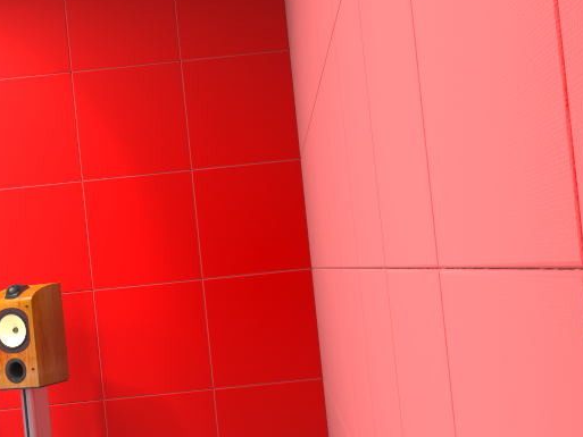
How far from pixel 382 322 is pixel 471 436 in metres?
0.73

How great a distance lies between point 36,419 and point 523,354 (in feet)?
11.7

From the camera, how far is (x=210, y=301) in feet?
14.9

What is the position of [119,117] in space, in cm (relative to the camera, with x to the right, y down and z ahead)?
(-78, -46, 458)

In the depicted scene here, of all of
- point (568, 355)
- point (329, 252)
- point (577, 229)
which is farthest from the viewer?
point (329, 252)

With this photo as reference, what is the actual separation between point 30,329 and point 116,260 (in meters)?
0.69

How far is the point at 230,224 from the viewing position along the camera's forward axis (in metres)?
4.57

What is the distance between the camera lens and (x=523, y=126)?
2.21ft

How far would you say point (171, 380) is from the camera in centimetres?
453

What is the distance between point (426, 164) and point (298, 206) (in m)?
3.50

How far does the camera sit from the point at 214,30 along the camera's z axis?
4611 mm

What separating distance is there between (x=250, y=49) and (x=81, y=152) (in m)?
0.90

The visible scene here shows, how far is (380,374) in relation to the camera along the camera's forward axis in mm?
1825

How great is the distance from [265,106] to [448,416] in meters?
3.58

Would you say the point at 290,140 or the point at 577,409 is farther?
the point at 290,140

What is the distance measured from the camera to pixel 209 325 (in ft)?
14.9

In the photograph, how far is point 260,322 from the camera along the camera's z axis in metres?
4.55

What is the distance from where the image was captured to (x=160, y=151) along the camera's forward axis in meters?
4.58

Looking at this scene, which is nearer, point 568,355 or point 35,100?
point 568,355

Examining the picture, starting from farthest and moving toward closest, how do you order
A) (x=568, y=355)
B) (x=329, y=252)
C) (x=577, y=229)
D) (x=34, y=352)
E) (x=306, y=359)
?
1. (x=306, y=359)
2. (x=34, y=352)
3. (x=329, y=252)
4. (x=568, y=355)
5. (x=577, y=229)

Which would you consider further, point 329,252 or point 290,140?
point 290,140

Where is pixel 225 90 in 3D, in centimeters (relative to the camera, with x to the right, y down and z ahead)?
(-30, -58, 460)

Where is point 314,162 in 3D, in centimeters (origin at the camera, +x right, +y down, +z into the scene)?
(8, -19, 342)
